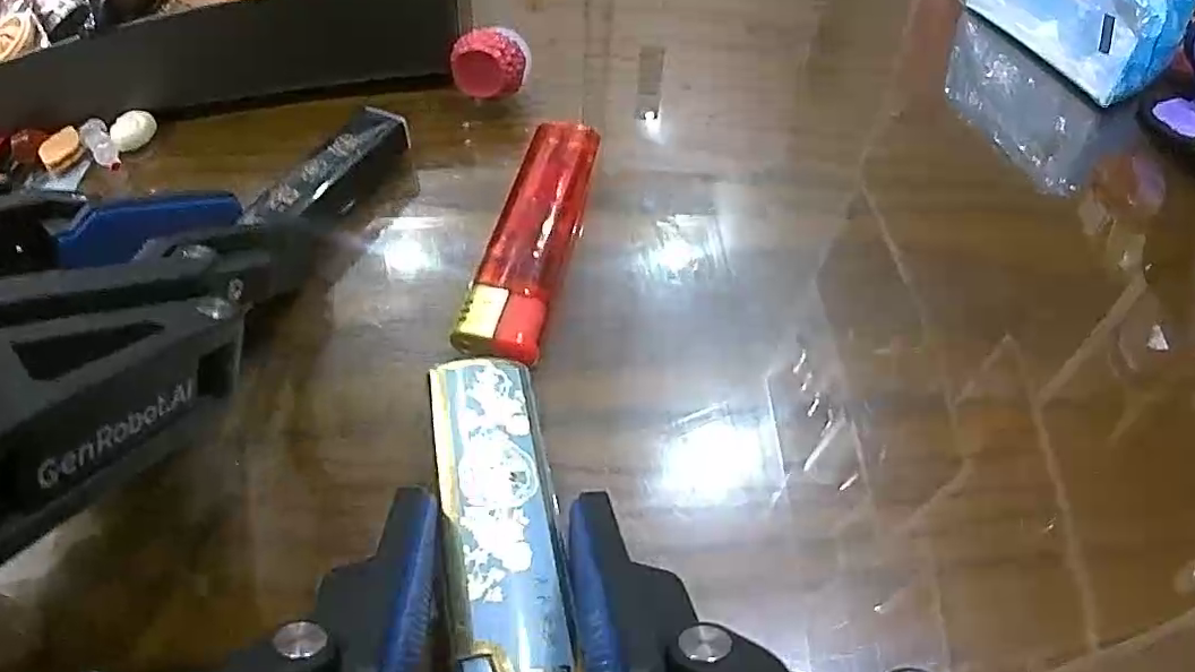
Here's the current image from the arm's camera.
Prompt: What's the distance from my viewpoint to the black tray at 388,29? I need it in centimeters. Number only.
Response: 21.4

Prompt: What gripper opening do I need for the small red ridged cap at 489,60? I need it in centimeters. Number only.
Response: 2.5

